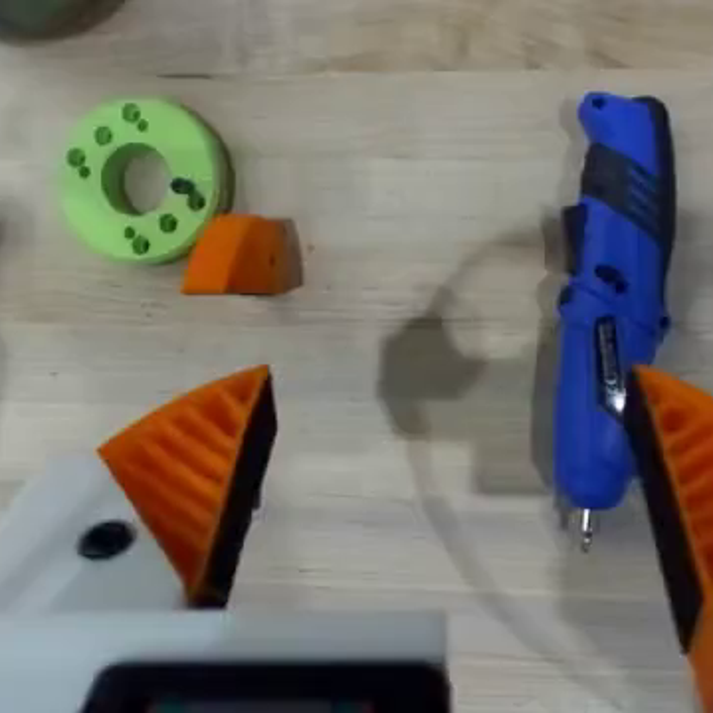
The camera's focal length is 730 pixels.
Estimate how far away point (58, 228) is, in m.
0.408
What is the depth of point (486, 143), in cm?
38.5
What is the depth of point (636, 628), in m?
0.396
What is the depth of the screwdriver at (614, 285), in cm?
35.0
